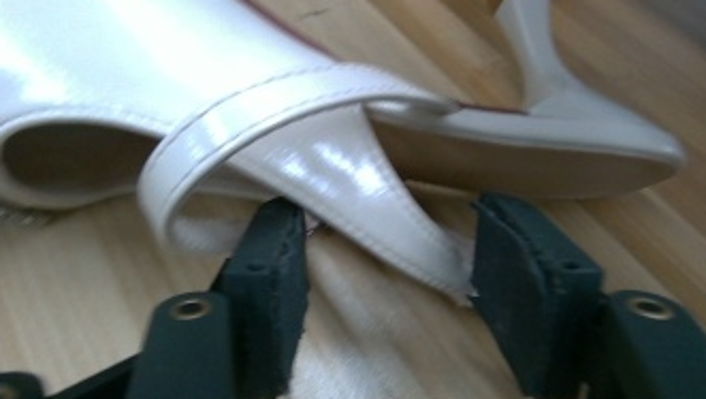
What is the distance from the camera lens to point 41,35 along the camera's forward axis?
83 millimetres

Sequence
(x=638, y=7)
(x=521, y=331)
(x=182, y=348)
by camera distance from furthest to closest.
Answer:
(x=638, y=7) → (x=521, y=331) → (x=182, y=348)

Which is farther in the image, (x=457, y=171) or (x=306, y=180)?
(x=457, y=171)

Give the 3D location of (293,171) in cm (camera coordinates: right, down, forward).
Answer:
(-1.1, -0.5, 8.3)

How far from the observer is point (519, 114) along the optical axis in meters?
0.11

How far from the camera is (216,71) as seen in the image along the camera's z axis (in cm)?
9.0

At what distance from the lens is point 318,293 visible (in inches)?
5.03

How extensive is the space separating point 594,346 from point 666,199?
11.5cm

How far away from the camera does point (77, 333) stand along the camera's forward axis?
0.371 ft

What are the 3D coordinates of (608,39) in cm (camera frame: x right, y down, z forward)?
(11.9, -7.5, 21.5)

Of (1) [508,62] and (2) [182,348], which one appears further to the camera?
(1) [508,62]

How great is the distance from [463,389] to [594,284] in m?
0.06

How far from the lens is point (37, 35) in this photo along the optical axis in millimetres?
83

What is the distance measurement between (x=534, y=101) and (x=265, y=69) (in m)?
0.07

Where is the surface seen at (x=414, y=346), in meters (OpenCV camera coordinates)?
(0.016, 0.039, 0.123)

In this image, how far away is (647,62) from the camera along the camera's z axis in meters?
0.21

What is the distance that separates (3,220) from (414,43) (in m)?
0.16

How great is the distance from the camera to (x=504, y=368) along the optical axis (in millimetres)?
123

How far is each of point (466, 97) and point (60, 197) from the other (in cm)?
14.2

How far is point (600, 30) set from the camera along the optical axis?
0.22m

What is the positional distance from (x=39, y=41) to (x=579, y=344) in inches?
4.24

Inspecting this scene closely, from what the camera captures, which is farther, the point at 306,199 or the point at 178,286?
the point at 178,286

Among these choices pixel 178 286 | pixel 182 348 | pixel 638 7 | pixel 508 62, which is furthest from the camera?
pixel 638 7
